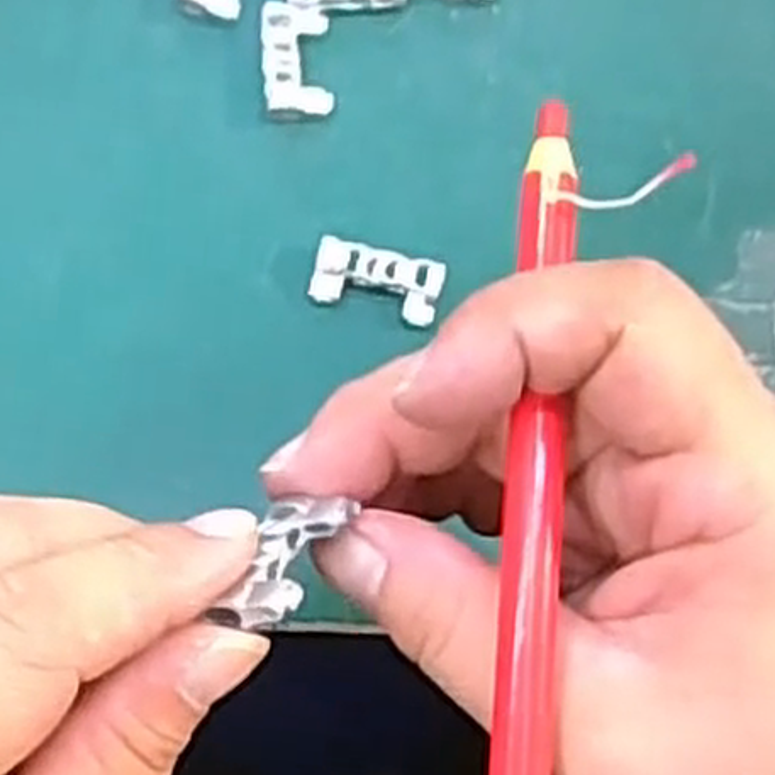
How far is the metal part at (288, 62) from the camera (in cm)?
33.2
